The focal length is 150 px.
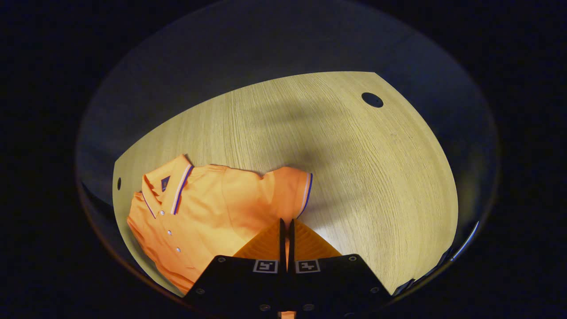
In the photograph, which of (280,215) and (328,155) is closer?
(280,215)

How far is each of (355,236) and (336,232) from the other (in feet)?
0.11

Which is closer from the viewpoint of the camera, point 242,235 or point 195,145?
point 242,235

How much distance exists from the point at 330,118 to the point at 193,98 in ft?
1.02

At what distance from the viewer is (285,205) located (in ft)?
0.55

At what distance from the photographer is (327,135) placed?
22.2 centimetres

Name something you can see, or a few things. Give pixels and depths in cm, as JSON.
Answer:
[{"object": "wooden table", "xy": [355, 154], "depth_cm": 20.6}, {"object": "orange polo shirt", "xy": [213, 204], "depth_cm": 19.3}]

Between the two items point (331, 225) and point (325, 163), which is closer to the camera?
point (331, 225)

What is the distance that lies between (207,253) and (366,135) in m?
0.36

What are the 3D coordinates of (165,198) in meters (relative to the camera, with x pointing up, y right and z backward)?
(-0.076, -0.227, -0.190)

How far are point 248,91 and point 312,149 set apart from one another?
0.22m

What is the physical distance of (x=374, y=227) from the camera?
0.531 ft

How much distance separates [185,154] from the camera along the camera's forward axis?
234 millimetres

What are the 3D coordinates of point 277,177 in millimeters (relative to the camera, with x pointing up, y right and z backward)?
(-21, -9, -187)

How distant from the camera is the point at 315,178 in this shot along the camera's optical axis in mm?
199

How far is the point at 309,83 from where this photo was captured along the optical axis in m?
0.27

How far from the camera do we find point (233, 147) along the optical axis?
0.750 feet

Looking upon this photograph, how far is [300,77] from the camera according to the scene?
28.5cm
